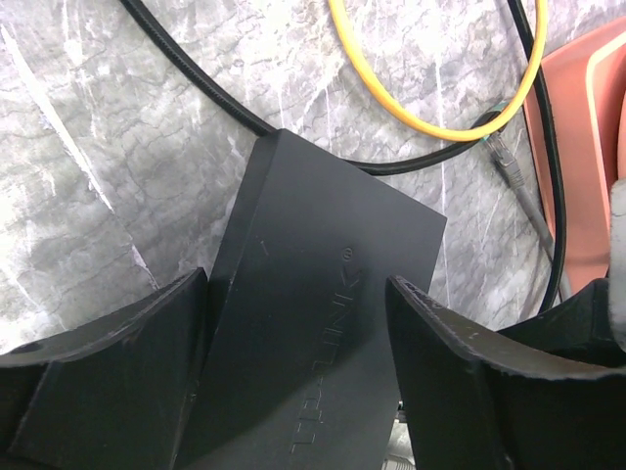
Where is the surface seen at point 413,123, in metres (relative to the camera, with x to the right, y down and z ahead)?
(0.052, -0.058, 0.197)

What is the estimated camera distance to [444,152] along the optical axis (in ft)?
0.728

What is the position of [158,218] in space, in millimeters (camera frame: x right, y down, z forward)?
(-58, -7, 145)

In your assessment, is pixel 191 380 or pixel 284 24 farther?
pixel 284 24

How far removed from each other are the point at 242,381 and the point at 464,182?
0.178m

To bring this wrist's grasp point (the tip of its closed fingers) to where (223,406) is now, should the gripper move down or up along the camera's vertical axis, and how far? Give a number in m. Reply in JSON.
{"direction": "down", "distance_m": 0.041}

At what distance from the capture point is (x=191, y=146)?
150 millimetres

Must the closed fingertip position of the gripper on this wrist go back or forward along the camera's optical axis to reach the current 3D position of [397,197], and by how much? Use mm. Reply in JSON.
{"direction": "forward", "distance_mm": 25}

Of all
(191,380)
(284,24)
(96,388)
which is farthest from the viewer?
(284,24)

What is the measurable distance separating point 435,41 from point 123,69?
6.71 inches

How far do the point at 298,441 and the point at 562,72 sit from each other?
0.267 m

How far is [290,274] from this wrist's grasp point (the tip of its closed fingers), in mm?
6

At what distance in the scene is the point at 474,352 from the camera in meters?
0.076

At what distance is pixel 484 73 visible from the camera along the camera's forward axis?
9.58 inches

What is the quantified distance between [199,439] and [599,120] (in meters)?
0.347

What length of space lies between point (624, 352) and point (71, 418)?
140 mm

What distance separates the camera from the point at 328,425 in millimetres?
158

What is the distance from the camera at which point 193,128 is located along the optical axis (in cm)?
15.0

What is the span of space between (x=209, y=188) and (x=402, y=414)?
158mm

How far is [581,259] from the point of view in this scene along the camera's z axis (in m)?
0.269

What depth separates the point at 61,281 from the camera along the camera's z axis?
12.9 centimetres

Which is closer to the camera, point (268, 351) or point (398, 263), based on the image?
point (268, 351)

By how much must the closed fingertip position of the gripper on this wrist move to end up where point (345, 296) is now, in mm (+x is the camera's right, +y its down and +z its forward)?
(20, 7, 10)

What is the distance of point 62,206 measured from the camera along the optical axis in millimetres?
128

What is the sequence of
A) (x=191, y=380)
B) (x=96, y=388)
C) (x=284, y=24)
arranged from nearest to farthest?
(x=96, y=388)
(x=191, y=380)
(x=284, y=24)

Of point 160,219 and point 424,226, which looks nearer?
point 160,219

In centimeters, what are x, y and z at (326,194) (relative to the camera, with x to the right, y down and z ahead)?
(0.6, -1.7, 15.2)
